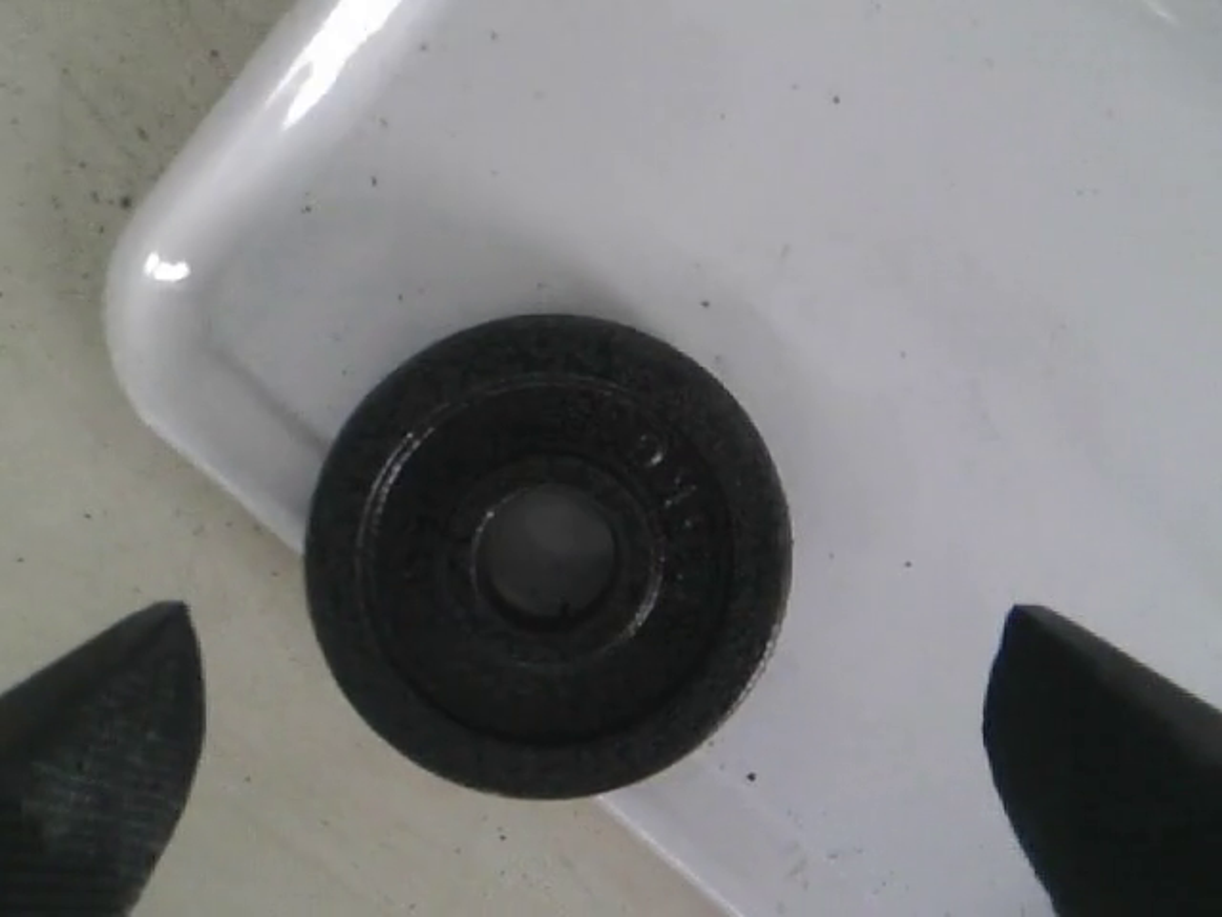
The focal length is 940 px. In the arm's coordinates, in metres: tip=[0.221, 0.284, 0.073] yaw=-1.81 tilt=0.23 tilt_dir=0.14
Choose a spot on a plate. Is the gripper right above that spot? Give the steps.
Plate: at (547, 554)
Spot straight below the gripper: (628, 540)
Offset right in the image: about -0.017 m
Offset up in the image: about -0.006 m
Image right, in the arm's axes = (cos(yaw), sin(yaw)) = (cos(-1.81), sin(-1.81)) = (-0.237, -0.972)
Image up, in the arm's axes = (-sin(yaw), cos(yaw)) = (0.972, -0.237)
Move = offset right * image right + offset up * image up = -0.017 * (-0.237, -0.972) + (-0.006) * (0.972, -0.237) = (-0.002, 0.018) m
New position = tip + move = (0.221, 0.284) + (-0.002, 0.018) = (0.219, 0.302) m
Length of the move = sqrt((-0.002)^2 + 0.018^2) = 0.018 m
Lined up (within 0.02 m)? 0.018 < 0.02, so yes
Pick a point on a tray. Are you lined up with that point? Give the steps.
Tray: at (919, 249)
Spot straight below the gripper: (628, 540)
Offset right in the image: about 0.056 m
Offset up in the image: about 0.057 m
Image right, in the arm's axes = (cos(yaw), sin(yaw)) = (cos(-1.81), sin(-1.81)) = (-0.237, -0.972)
Image up, in the arm's axes = (-sin(yaw), cos(yaw)) = (0.972, -0.237)
Move = offset right * image right + offset up * image up = 0.056 * (-0.237, -0.972) + 0.057 * (0.972, -0.237) = (0.042, -0.068) m
New position = tip + move = (0.221, 0.284) + (0.042, -0.068) = (0.263, 0.216) m
Length of the move = sqrt(0.042^2 + (-0.068)^2) = 0.080 m
Lined up (within 0.02 m)? 0.080 >= 0.02, so no
